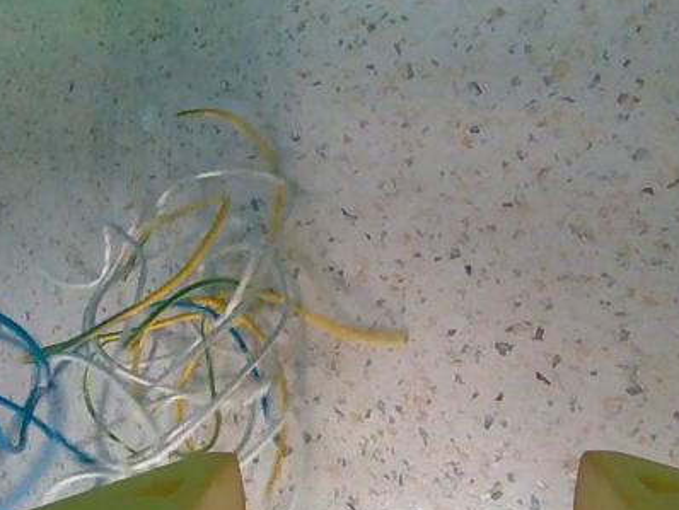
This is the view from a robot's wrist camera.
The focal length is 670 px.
which one closer to camera, the surface at column 526, row 411 or the surface at column 290, row 466? Return JSON.
Answer:
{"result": "surface at column 526, row 411"}
What distance is there between the surface at column 529, row 43 and the surface at column 492, row 123 in inches? Return JSON.
Answer:
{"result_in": 0.8}
Is the surface at column 48, row 226 set back farther from the camera than the surface at column 529, row 43? Return JSON.
Answer:
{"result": true}
Estimate the distance that separates the surface at column 487, row 394 and the surface at column 526, row 411. I need it in inches. Return JSON.
Answer:
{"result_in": 0.4}
Okay, the surface at column 644, row 430 versus the surface at column 487, row 394: which one's closer to the camera? Return JSON.
Answer:
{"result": "surface at column 644, row 430"}
